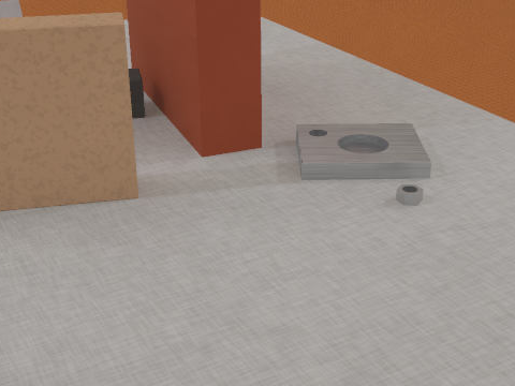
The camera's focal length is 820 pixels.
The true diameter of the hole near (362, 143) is 31 mm.
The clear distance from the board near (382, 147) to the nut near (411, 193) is 22 mm.
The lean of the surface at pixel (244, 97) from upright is 0 deg.
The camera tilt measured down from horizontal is 26 deg.
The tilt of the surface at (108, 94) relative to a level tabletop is 90 deg.
